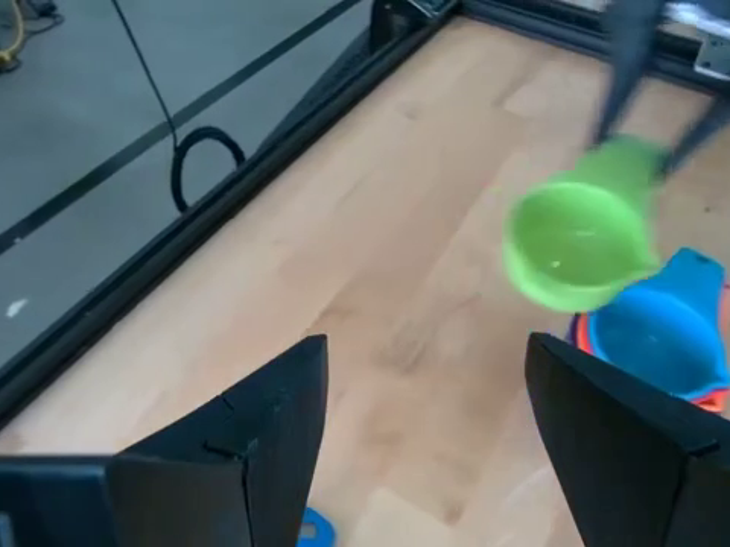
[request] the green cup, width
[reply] 3.3 inches.
